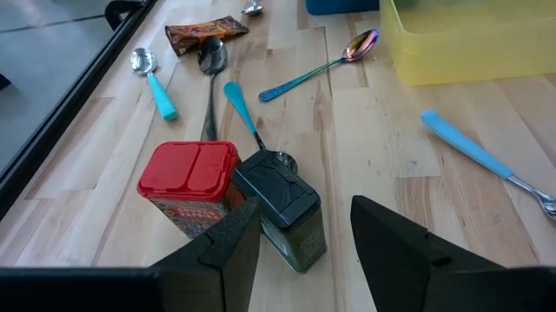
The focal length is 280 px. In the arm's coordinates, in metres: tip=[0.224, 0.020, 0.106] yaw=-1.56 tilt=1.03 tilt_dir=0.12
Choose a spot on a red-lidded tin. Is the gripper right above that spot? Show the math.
Red-lidded tin: at (186, 185)
Going straight down, the gripper lands at: (325, 288)
Offset right in the picture ≈ -0.080 m
Offset up in the picture ≈ 0.047 m
Picture right, in the arm's axes = (cos(yaw), sin(yaw)) = (cos(-1.56), sin(-1.56)) = (0.011, -1.000)
Picture up, in the arm's axes = (-sin(yaw), cos(yaw)) = (1.000, 0.011)
Move = offset right · picture right + offset up · picture up = -0.080 · (0.011, -1.000) + 0.047 · (1.000, 0.011) = (0.046, 0.081) m
Goal = tip + move = (0.224, 0.020) + (0.046, 0.081) = (0.270, 0.101) m
Distance to move = √(0.046² + 0.081²) = 0.093 m
Lined up (within 0.02 m)? 0.093 ≥ 0.02, so no
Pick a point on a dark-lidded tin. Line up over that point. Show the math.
Dark-lidded tin: at (265, 180)
Going straight down, the gripper lands at: (325, 288)
Offset right in the picture ≈ -0.028 m
Offset up in the picture ≈ 0.043 m
Picture right, in the arm's axes = (cos(yaw), sin(yaw)) = (cos(-1.56), sin(-1.56)) = (0.011, -1.000)
Picture up, in the arm's axes = (-sin(yaw), cos(yaw)) = (1.000, 0.011)
Move = offset right · picture right + offset up · picture up = -0.028 · (0.011, -1.000) + 0.043 · (1.000, 0.011) = (0.043, 0.028) m
Goal = tip + move = (0.224, 0.020) + (0.043, 0.028) = (0.267, 0.048) m
Distance to move = √(0.043² + 0.028²) = 0.051 m
Already lined up (within 0.02 m)? 0.051 ≥ 0.02, so no
